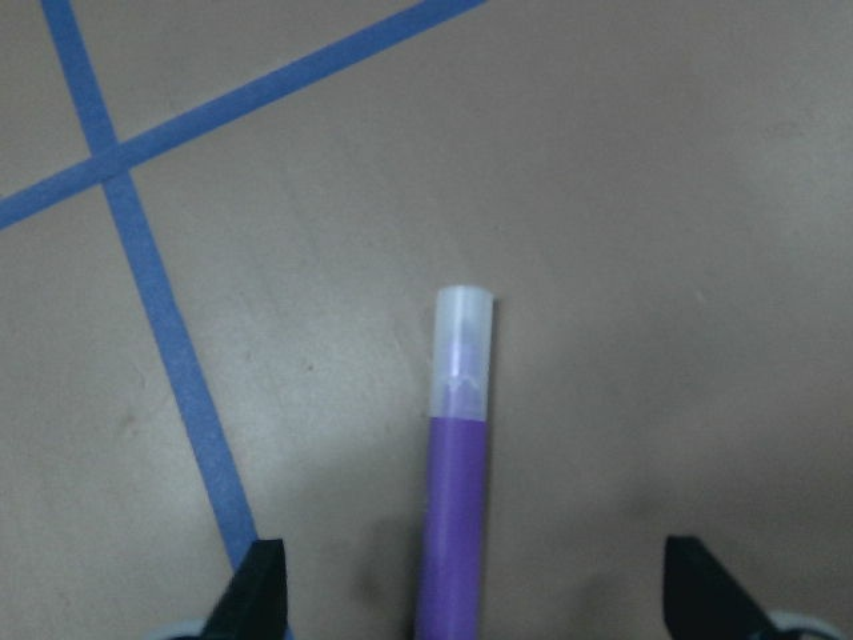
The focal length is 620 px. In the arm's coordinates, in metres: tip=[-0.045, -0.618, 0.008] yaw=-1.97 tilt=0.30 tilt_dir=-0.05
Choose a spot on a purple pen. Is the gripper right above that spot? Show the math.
Purple pen: at (448, 599)
Where the gripper would land: (477, 544)
Gap right in the picture ≈ -0.008 m
Gap up in the picture ≈ -0.013 m
Picture right, in the arm's axes = (cos(yaw), sin(yaw)) = (cos(-1.97), sin(-1.97)) = (-0.389, -0.921)
Picture up, in the arm's axes = (-sin(yaw), cos(yaw)) = (0.921, -0.389)
Move = gap right × picture right + gap up × picture up = -0.008 × (-0.389, -0.921) + (-0.013) × (0.921, -0.389) = (-0.009, 0.012) m
New position = tip + move = (-0.045, -0.618) + (-0.009, 0.012) = (-0.054, -0.606) m
Length of the move = √((-0.009)² + 0.012²) = 0.015 m
Lined up (within 0.02 m)? 0.015 < 0.02, so yes
